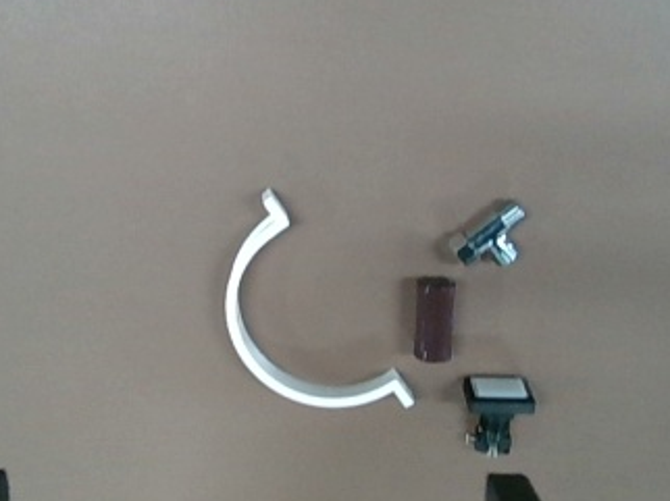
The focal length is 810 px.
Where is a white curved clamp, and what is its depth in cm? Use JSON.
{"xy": [279, 381], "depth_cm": 62.8}
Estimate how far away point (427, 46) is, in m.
0.58
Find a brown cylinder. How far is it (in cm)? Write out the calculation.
Location: (431, 346)
Endpoints: (432, 361), (436, 277)
Size in the image = √((436 - 432)² + (361 - 277)²) = 84 px
Physical size ≈ 6.4 cm
Depth = focal length × physical size / size in the image = 810 × 6.4 / 84 = 61.7 cm
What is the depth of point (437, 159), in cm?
60.3
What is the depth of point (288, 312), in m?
0.63
